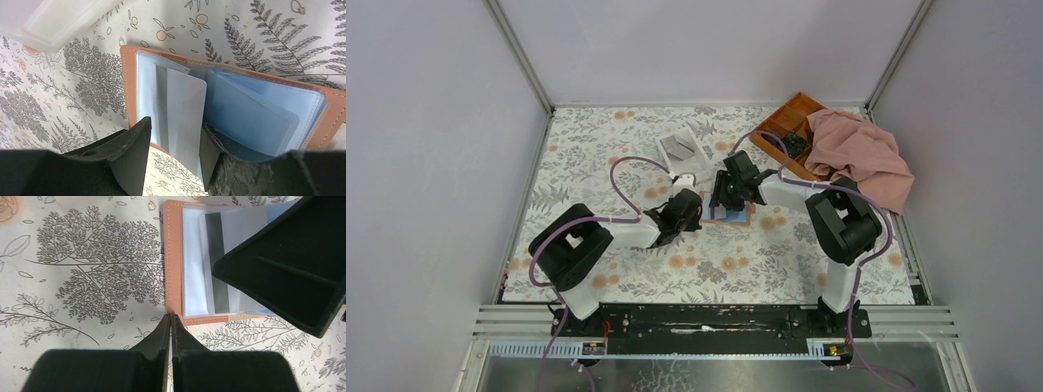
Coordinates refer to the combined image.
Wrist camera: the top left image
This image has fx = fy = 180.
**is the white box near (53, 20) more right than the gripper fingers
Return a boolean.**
false

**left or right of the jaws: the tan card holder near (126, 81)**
Confirmed: left.

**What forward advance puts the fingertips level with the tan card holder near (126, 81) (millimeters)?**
34 millimeters ahead.

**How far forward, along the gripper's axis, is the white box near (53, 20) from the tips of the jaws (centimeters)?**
4.2 centimeters in the pointing direction.

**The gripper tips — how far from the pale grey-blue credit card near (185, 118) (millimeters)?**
Close to 17 millimeters.

